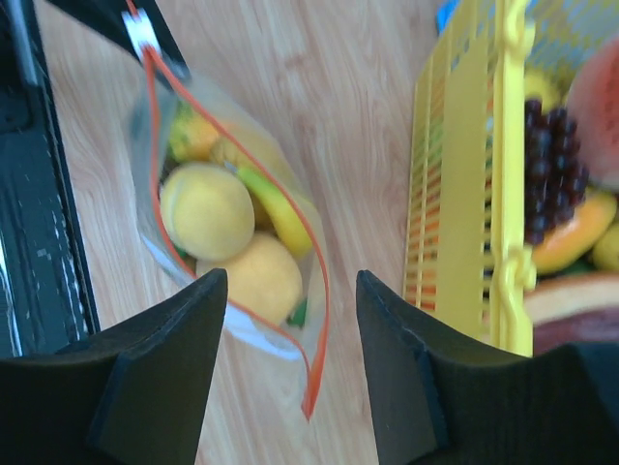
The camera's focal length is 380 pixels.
Width of the round yellow-tan fruit at [207, 208] please. I need it in centimetres.
Answer:
~5.9 centimetres
Which one is less deep in the scene, the watermelon slice at [594, 91] or the yellow basket at [469, 271]?
Answer:
the yellow basket
